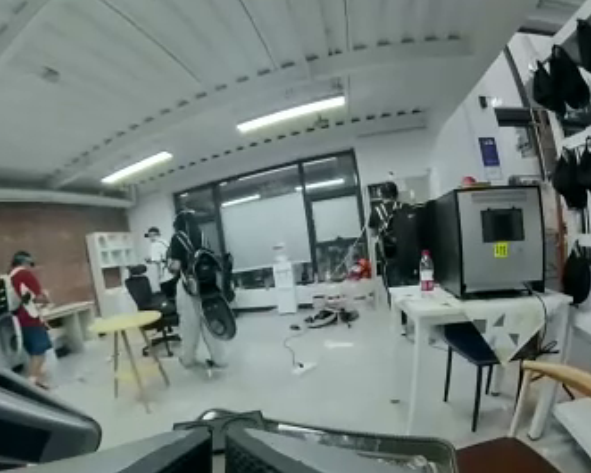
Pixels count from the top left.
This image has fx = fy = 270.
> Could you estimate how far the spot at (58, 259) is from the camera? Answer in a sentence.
It's roughly 10.3 feet from the lens.
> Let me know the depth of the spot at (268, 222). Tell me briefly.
15.7 feet, roughly.
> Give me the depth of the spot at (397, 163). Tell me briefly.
Approximately 14.0 feet.
